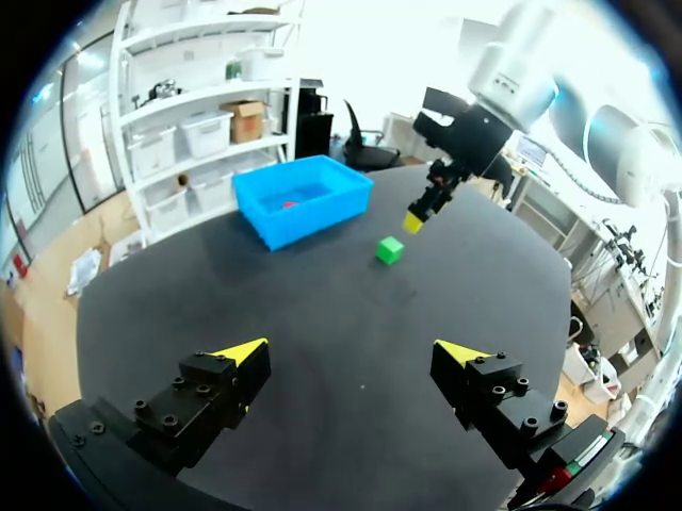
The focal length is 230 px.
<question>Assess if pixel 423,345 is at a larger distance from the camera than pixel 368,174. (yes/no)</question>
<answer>no</answer>
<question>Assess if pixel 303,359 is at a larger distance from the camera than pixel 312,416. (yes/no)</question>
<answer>yes</answer>
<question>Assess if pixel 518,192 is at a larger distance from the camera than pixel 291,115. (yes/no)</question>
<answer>yes</answer>
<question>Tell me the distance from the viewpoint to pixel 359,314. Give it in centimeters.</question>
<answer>approx. 29.1 centimetres</answer>
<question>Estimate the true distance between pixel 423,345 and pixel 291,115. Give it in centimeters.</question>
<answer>approx. 151.4 centimetres</answer>
